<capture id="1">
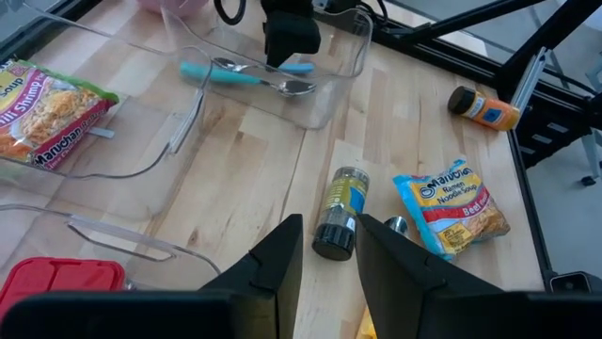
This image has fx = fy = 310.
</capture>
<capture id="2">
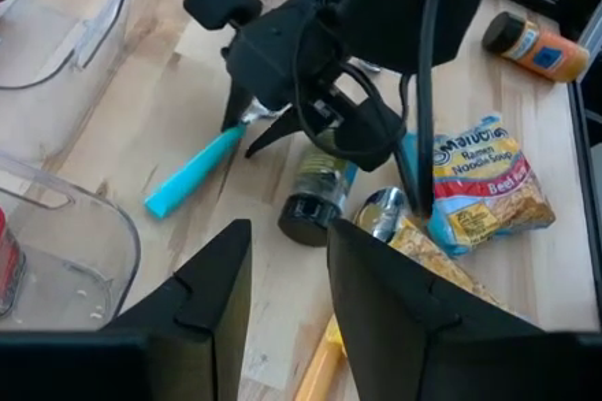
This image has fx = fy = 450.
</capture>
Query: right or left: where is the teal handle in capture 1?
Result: left
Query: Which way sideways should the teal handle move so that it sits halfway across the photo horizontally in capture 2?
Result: right
